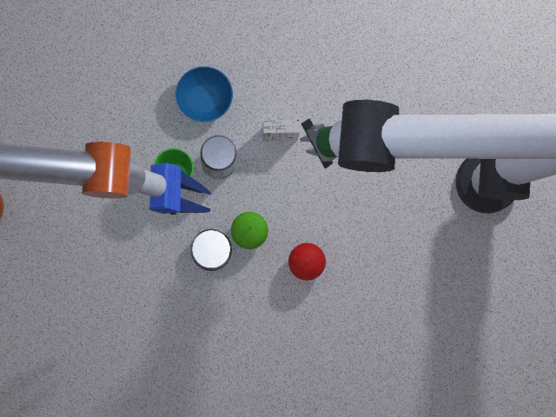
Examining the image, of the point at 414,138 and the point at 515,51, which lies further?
the point at 515,51

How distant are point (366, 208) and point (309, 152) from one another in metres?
0.263

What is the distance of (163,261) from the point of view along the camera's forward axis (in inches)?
95.18

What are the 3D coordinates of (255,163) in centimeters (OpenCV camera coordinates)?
(-4.7, -9.5, 245.6)

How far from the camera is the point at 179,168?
2.086 m

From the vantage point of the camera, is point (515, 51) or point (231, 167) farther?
point (515, 51)

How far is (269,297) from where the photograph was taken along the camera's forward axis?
7.930 feet

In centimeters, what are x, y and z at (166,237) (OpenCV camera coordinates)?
(-23.3, 6.1, 242.5)

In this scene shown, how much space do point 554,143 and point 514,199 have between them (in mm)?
390

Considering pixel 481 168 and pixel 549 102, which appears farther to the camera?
pixel 549 102

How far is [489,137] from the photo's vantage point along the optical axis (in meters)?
1.971

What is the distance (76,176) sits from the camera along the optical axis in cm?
189.0

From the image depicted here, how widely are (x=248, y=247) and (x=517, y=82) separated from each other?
0.687 meters

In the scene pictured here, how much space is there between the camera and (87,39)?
97.54 inches

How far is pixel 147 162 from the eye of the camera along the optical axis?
2.446m

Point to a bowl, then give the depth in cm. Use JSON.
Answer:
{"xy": [204, 94], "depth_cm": 246.8}

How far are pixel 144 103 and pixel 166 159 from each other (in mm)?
146

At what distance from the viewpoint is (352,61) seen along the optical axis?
2.497 m
